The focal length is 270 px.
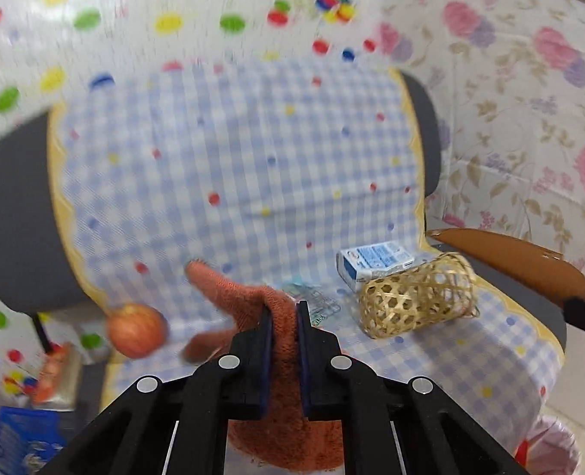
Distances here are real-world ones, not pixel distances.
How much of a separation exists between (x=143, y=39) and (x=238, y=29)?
0.597ft

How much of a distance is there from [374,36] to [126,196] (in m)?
0.755

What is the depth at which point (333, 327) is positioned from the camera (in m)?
0.312

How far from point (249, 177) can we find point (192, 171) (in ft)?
0.242

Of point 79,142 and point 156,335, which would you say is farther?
point 156,335

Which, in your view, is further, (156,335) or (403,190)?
(403,190)

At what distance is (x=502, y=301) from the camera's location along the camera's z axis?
0.303 m

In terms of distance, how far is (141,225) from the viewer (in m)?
0.281

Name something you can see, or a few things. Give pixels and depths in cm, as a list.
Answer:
- red apple (137, 331): 27.9 cm
- blue-and-white carton (371, 262): 39.3 cm
- orange knitted glove (246, 292): 12.6 cm

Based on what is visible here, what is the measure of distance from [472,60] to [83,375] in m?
0.984

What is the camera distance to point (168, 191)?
0.285 m

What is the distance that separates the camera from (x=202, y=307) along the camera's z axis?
0.354 metres

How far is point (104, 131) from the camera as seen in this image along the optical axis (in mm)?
245

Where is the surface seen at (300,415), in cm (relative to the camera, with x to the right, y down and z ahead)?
(0.4, 7.5, 9.4)

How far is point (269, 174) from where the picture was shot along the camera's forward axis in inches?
13.39

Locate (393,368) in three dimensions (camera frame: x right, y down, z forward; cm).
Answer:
(11.0, 13.9, 24.6)

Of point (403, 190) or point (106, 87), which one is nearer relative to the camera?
point (106, 87)

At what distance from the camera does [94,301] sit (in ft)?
0.950
